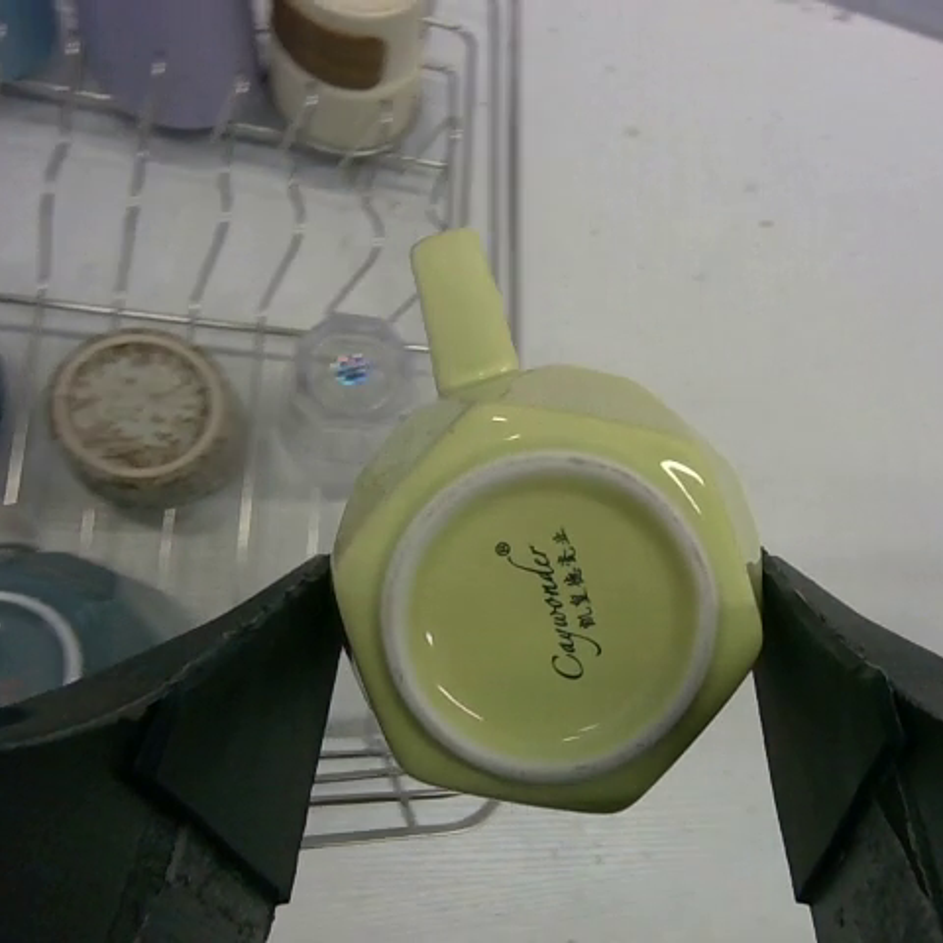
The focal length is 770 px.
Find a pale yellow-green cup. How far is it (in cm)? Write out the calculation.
Location: (545, 551)
Endpoints: (358, 482), (758, 589)
Size in the image = sqrt((758 - 358)^2 + (589 - 482)^2) = 414 px
Real size: about 6.7 cm
Distance = focal length * real size / size in the image = 770 * 6.7 / 414 = 12.5 cm
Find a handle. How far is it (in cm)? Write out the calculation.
Location: (462, 303)
Endpoints: (425, 317), (501, 298)
Size in the image = sqrt((501 - 425)^2 + (317 - 298)^2) = 78 px
Real size: about 1.6 cm
Distance = focal length * real size / size in the image = 770 * 1.6 / 78 = 15.8 cm
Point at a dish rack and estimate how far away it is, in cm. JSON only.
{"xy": [226, 236], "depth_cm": 38.8}
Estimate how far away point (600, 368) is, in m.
0.445
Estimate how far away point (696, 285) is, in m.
0.482
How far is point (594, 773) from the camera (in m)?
0.116
